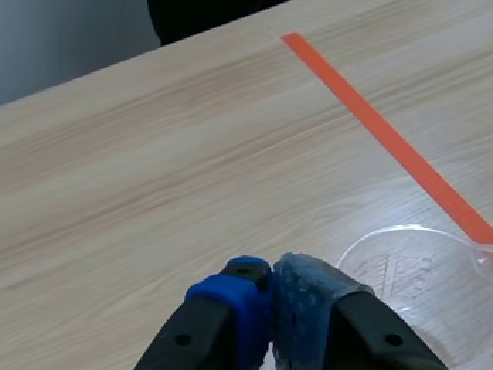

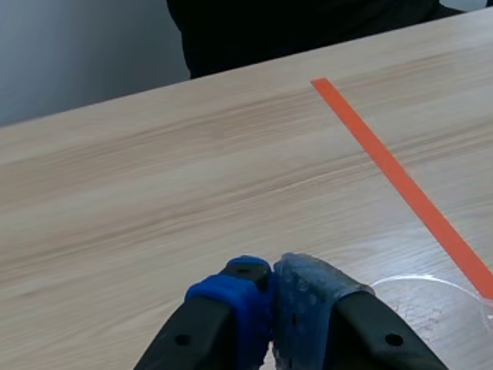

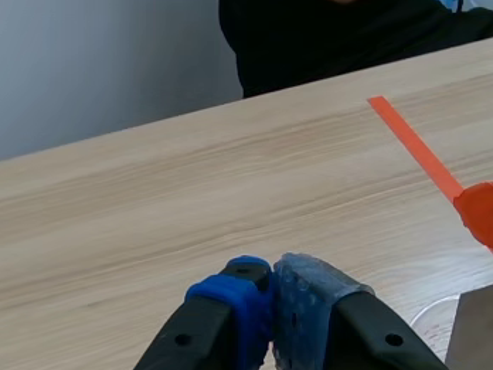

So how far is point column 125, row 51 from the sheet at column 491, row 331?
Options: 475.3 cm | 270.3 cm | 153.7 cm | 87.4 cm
87.4 cm
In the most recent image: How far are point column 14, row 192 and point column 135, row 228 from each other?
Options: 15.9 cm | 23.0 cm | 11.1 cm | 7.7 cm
15.9 cm
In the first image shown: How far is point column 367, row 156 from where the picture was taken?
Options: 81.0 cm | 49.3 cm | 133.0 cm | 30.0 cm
49.3 cm
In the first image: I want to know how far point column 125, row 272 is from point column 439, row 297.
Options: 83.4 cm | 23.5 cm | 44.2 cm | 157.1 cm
23.5 cm
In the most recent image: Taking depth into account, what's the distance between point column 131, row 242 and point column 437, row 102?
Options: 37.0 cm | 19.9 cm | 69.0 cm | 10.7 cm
37.0 cm
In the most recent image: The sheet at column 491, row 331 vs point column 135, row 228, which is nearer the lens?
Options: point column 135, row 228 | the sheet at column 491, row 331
the sheet at column 491, row 331
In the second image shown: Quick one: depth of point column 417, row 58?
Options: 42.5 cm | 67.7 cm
67.7 cm
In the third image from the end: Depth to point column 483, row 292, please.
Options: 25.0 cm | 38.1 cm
38.1 cm
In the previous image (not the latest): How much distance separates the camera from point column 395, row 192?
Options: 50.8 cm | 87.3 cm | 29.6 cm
50.8 cm
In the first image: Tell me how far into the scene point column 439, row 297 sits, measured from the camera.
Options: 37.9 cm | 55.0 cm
37.9 cm
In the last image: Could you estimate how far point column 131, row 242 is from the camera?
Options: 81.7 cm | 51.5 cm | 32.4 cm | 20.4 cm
51.5 cm
